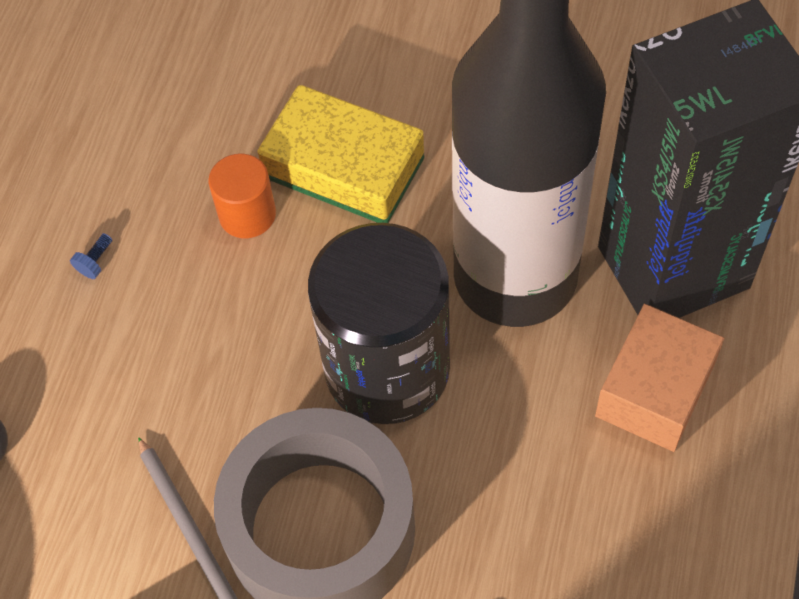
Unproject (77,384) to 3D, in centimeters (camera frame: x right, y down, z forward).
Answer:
(-19.1, 5.1, 83.2)

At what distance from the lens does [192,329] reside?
2.778 feet

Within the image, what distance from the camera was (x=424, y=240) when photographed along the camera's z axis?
29.30 inches

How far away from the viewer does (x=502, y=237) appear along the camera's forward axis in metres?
0.750

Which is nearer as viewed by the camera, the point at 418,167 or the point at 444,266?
the point at 444,266

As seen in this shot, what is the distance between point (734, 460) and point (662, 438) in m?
0.044

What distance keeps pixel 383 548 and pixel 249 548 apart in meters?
0.070

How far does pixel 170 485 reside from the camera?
2.597 feet

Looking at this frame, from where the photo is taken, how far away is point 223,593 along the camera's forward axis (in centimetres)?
76.1

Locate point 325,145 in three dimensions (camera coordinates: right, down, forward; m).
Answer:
(-0.046, -0.095, 0.869)

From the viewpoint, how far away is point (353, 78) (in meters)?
0.930

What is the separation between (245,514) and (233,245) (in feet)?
0.628

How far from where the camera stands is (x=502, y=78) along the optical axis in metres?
0.655

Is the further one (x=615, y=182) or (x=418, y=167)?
(x=418, y=167)

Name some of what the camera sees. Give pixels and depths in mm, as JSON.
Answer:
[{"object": "cylinder", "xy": [242, 195], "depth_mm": 839}]

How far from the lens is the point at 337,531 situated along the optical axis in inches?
30.86

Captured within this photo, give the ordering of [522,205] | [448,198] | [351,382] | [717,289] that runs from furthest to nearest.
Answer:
[448,198], [717,289], [351,382], [522,205]

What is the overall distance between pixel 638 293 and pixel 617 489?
116mm
